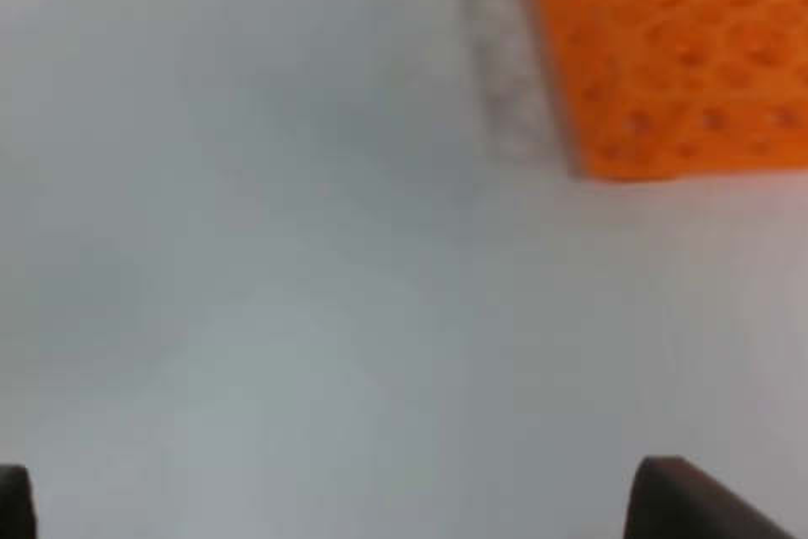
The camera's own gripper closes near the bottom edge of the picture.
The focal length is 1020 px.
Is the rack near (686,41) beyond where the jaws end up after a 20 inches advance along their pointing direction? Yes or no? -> No
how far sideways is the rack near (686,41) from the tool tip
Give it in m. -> My estimate is 0.155 metres right.
